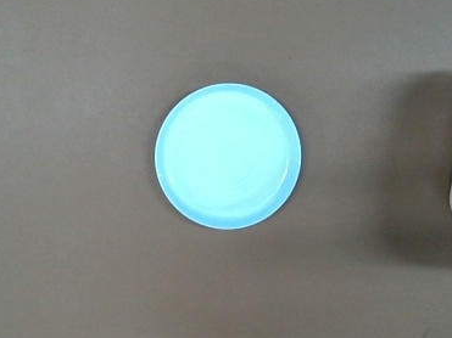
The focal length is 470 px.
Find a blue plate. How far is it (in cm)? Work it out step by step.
Location: (227, 156)
Opposite edges: (155, 156), (301, 156)
Apparent span = 301 − 155 = 146 px
Physical span ≈ 18.6 cm
Depth = focal length × physical span / apparent span = 470 × 18.6 / 146 = 59.9 cm
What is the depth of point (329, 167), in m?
0.62
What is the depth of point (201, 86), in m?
0.60
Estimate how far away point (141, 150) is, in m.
0.62
